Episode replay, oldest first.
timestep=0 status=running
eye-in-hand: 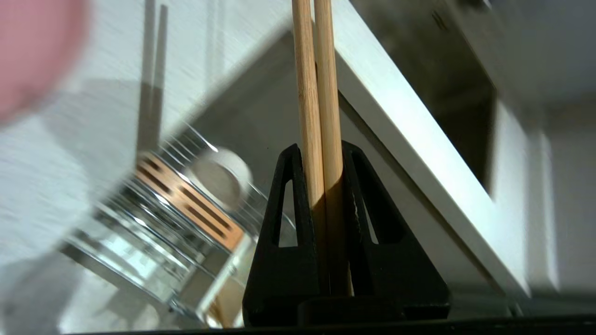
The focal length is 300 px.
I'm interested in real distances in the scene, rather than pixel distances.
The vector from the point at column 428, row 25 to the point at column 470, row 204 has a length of 58.0cm.
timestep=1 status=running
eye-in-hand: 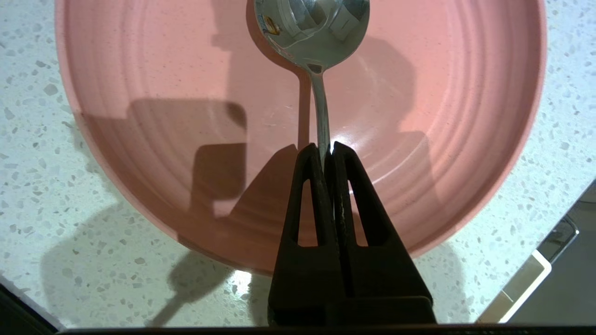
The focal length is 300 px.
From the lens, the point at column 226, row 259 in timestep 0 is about 55.9cm away.
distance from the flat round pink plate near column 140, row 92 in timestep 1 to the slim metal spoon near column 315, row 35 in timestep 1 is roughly 7.8cm
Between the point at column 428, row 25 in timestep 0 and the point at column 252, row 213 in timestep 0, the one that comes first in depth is the point at column 252, row 213 in timestep 0.
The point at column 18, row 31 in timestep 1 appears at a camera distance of 13.3cm.
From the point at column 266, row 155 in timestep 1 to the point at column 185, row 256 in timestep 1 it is 6.1cm.
